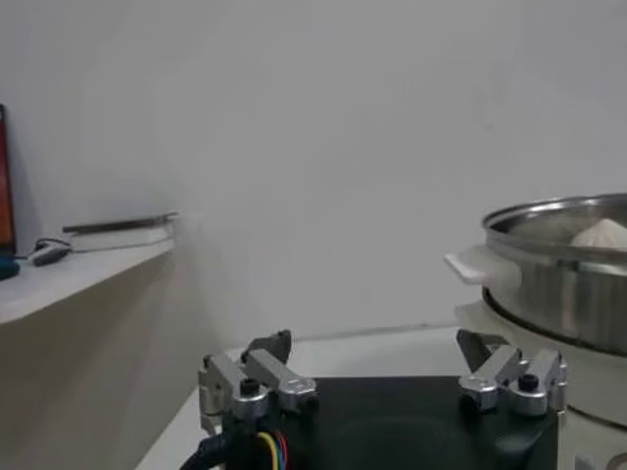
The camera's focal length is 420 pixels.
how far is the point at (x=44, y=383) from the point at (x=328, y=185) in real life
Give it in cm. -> 65.9
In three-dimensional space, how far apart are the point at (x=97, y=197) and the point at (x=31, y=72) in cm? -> 22.6
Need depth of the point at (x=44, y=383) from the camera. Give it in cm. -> 83.2
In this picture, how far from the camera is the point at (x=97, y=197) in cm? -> 75.9
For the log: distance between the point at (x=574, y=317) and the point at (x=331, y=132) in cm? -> 48.4
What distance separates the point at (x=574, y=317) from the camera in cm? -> 28.1
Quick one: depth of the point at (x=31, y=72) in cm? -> 74.0
